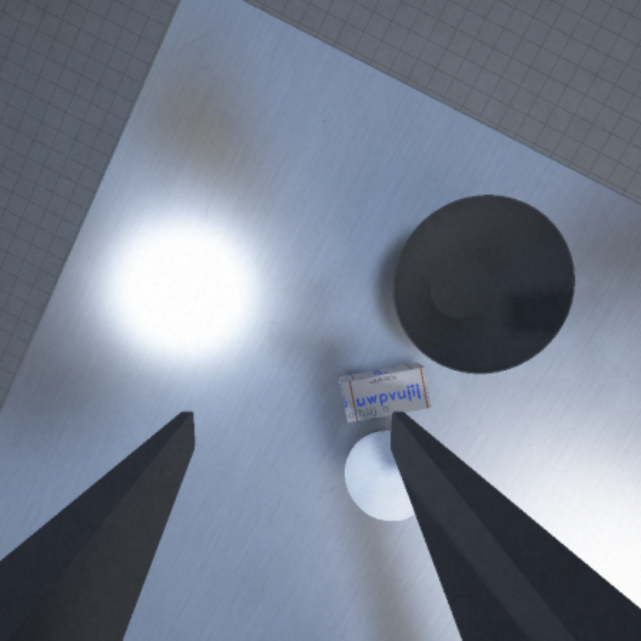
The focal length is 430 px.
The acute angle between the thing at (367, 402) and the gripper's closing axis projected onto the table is 11 degrees.
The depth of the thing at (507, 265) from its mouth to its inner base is 4.5 cm.
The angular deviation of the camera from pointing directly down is 3 degrees.
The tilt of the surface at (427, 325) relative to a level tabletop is 47 degrees.
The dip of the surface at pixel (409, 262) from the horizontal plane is 52 degrees.
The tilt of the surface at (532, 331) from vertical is 36 degrees.
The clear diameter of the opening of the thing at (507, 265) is 12.3 cm.
